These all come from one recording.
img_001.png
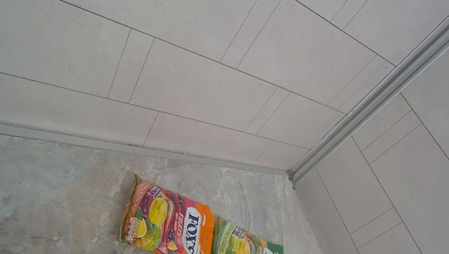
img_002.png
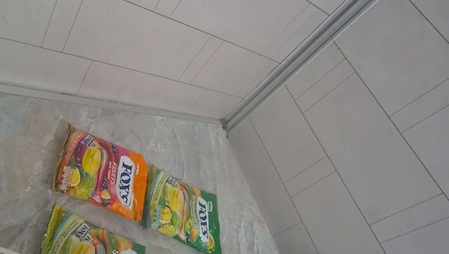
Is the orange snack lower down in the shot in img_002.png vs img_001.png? No
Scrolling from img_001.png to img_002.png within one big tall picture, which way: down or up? Down
